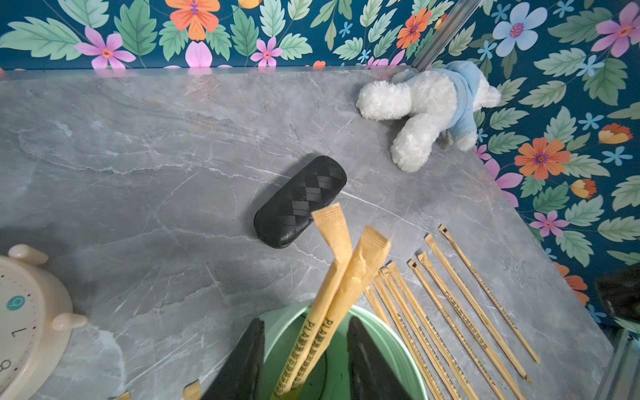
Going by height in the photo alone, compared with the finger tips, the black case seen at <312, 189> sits higher.
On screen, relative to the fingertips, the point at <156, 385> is lower.
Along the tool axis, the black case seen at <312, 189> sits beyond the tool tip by 21.3 centimeters.
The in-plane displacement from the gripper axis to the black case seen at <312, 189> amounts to 0.3 centimeters to the right and 3.6 centimeters down.
